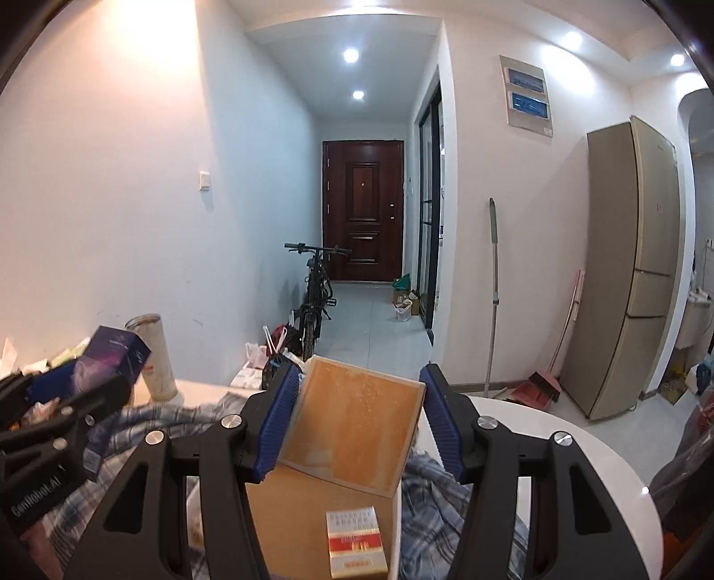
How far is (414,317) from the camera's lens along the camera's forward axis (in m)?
2.878

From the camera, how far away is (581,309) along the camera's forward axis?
1305mm

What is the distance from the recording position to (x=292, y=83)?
2.049 metres

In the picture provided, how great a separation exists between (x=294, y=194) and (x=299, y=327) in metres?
1.383

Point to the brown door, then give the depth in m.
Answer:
[363, 210], 3.887 m

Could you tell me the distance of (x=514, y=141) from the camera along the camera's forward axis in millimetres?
1133

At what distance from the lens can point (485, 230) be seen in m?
1.293

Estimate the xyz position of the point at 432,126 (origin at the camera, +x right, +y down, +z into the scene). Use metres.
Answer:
(0.697, -1.567, 2.077)

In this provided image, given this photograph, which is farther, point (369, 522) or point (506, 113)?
point (506, 113)

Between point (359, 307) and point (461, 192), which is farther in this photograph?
point (359, 307)

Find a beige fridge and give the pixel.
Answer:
[633,277]

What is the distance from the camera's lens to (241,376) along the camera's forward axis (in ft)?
4.869

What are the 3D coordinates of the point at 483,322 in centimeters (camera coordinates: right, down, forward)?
(72.0, 13.7, 142.7)

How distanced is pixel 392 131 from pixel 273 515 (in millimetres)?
4250

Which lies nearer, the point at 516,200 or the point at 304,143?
the point at 516,200

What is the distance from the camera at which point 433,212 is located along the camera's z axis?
230.6cm

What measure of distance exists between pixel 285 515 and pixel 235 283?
4.874 feet

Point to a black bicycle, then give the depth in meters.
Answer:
(315, 285), 2.479 meters

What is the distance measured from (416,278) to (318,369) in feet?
10.356

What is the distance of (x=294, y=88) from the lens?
2128 millimetres
